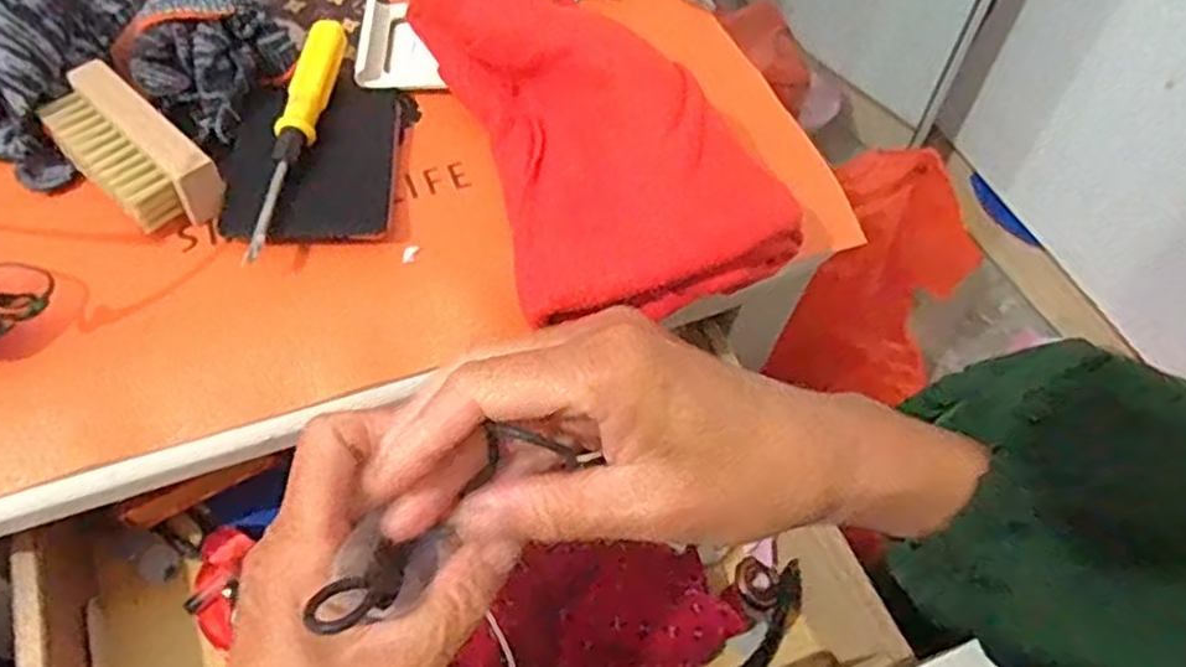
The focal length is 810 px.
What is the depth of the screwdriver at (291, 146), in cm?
39.2
